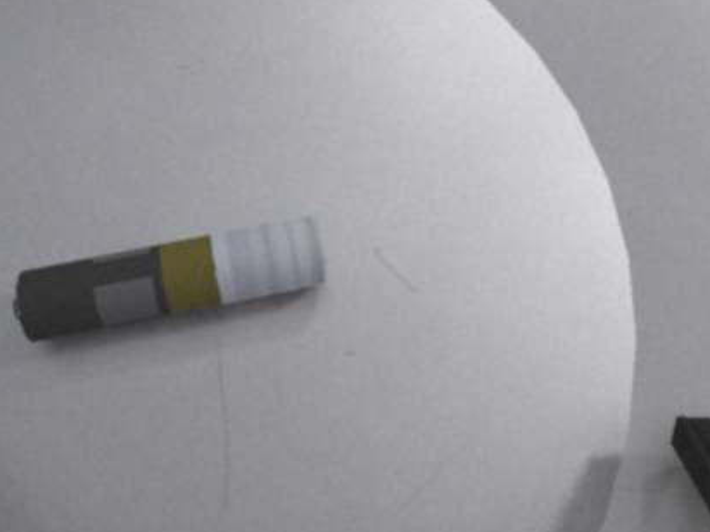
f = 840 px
How big a vertical shift, in the end effector's frame, aims the gripper at the battery at (170, 278)? Measure in inches. Answer in a sentence.
Answer:
Looking through the wrist camera, the vertical separation between the gripper's forward line and the battery at (170, 278) is 0.7 inches up.
Q: Based on the wrist camera image, which vertical direction must the end effector shift to point directly at the plate at (363, 47)? Answer in a sentence.
Answer:
To be aimed dead at the plate at (363, 47), I should move in my camera view up.
How far from the tips of my gripper is the spot at pixel (678, 40)? Measure in inches. Answer in a sentence.
Answer:
The straight-line distance between the gripper tips and the spot at pixel (678, 40) is 3.5 inches.
